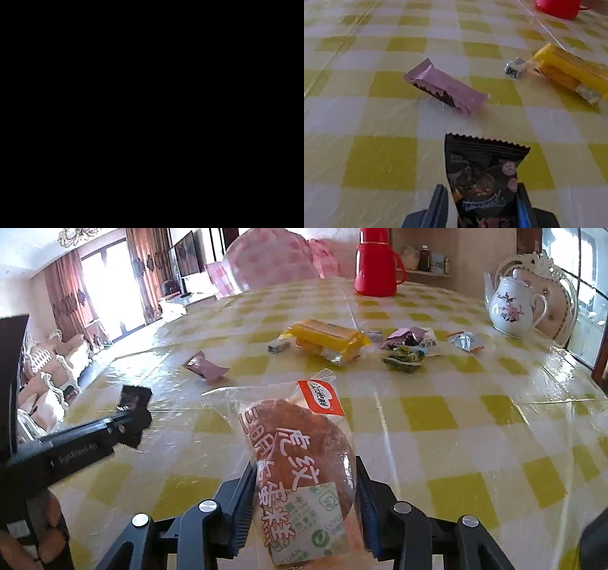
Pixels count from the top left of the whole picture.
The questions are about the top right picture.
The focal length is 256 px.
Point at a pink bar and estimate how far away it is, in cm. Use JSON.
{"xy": [447, 87], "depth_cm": 24.4}
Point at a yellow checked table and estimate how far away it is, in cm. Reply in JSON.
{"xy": [316, 147], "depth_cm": 18.8}
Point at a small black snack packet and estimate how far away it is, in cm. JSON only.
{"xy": [484, 184], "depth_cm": 11.0}
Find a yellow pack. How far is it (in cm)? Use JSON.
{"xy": [573, 70], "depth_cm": 31.0}
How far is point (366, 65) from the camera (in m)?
0.295
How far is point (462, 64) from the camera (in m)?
0.334
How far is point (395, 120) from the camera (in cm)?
23.2
